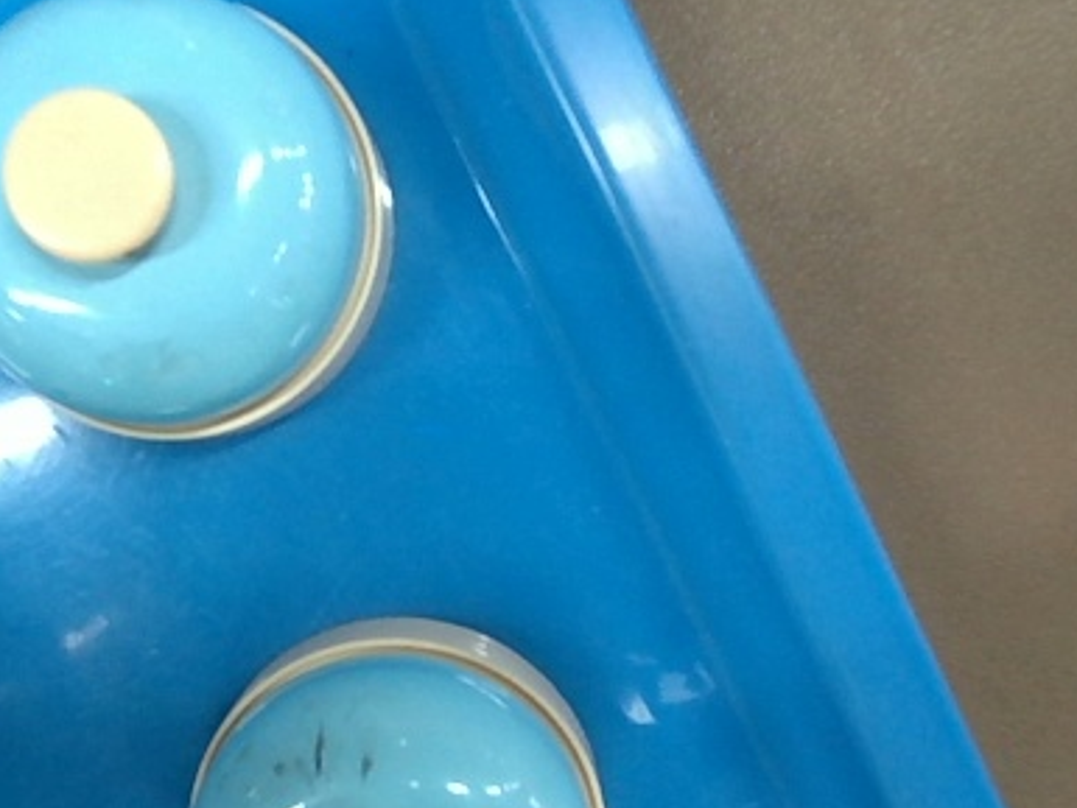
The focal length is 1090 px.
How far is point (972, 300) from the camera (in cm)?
16.7
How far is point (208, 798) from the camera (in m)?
0.152
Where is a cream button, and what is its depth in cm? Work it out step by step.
Location: (88, 160)
Edge pixels: (88, 88), (88, 261)
Span in the image = 261 - 88 = 173 px
True span ~ 2.0 cm
Distance from the camera = focal length * true span / span in the image = 1090 * 2.0 / 173 = 12.6 cm
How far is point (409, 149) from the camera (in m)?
0.164
